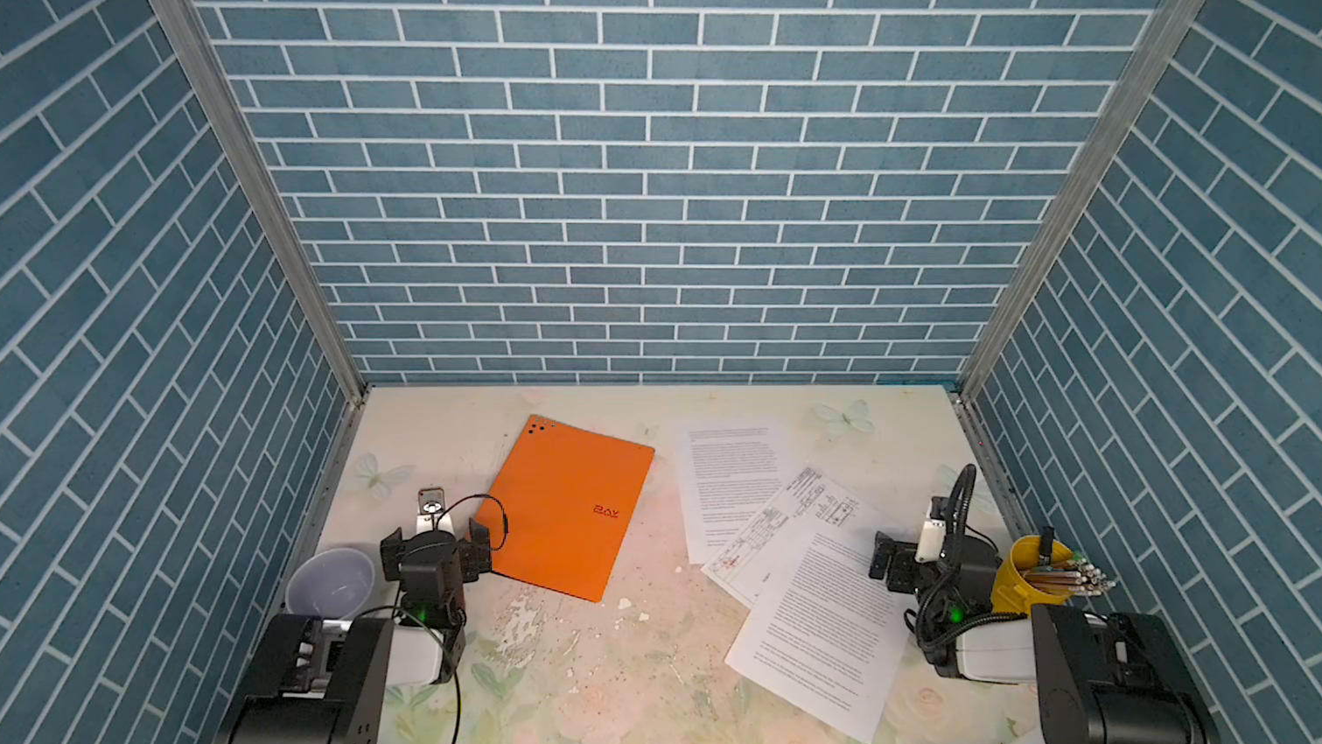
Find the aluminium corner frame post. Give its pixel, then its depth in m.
(1059, 241), 1.017 m
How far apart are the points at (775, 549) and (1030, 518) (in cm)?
46.6
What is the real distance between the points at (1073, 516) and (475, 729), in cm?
92.9
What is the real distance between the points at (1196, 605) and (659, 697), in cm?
66.1
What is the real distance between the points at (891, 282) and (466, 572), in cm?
83.8
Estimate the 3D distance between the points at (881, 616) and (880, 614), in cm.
0.3
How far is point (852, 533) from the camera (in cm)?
104.4
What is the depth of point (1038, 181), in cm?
96.9
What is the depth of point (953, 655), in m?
0.702
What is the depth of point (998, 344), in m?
1.191
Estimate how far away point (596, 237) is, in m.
1.039
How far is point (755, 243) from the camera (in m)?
1.042
